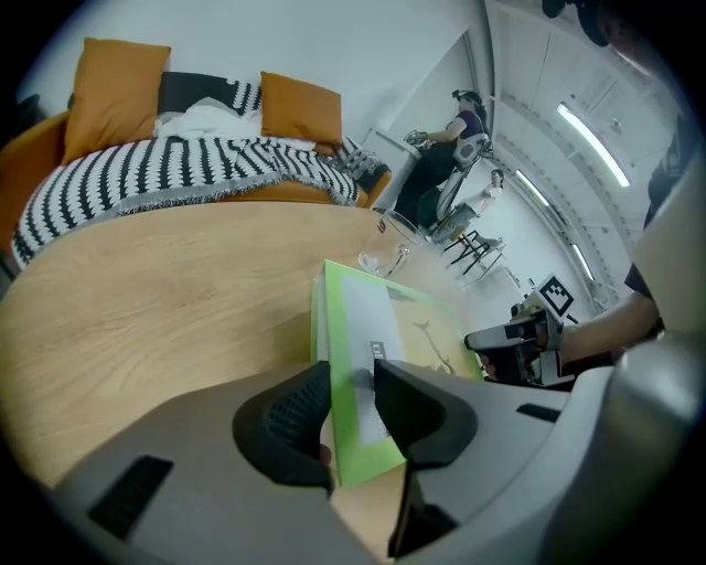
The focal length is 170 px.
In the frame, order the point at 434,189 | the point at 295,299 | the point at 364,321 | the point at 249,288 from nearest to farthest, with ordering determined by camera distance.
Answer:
the point at 364,321
the point at 249,288
the point at 295,299
the point at 434,189

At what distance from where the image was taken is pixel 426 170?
123.6 centimetres

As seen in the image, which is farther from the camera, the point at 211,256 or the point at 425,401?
the point at 211,256

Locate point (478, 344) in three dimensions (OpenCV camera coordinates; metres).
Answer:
(0.173, 0.089, 0.192)

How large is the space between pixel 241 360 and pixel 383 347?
125 millimetres

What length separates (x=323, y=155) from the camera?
3.054 ft

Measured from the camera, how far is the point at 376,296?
14.1 centimetres

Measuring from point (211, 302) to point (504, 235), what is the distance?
6.462 metres

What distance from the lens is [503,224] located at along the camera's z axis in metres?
4.028

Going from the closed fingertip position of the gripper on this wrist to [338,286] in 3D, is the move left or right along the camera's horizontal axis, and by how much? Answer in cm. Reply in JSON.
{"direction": "left", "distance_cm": 1.9}

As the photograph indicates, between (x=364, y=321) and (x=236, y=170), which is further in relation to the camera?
(x=236, y=170)

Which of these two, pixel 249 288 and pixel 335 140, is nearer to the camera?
pixel 249 288

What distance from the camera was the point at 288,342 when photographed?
0.523ft

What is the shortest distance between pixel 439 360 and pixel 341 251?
22.7cm

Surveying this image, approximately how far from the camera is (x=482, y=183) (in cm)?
388.3

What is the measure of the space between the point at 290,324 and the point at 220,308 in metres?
0.075

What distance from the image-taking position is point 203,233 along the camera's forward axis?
17.1cm

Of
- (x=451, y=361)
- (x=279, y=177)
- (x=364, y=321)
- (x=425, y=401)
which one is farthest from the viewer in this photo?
(x=279, y=177)

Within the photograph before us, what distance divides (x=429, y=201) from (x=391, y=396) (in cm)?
183.3

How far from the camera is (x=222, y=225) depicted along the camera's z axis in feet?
0.635

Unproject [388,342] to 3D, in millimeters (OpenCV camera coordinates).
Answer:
(28, 48, 124)

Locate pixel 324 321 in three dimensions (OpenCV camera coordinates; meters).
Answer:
(-0.019, 0.029, 0.114)

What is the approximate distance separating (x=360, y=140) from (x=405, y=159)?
0.495 meters

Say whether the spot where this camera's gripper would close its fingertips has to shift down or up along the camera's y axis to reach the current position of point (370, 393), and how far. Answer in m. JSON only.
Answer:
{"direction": "down", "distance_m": 0.023}

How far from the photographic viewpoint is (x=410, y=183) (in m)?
1.391

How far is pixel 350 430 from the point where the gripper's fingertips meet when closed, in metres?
0.049

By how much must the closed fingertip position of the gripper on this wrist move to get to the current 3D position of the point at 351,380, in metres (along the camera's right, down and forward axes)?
(-0.009, 0.012, -0.010)
